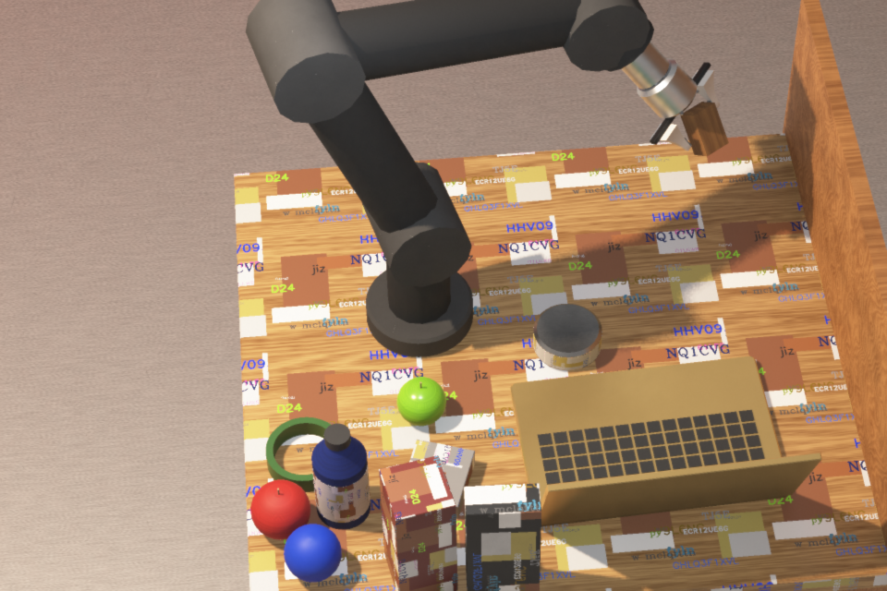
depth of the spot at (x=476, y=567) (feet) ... 8.6
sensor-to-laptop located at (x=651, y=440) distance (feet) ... 9.2
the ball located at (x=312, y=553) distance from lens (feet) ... 8.7
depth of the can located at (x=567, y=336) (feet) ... 9.5
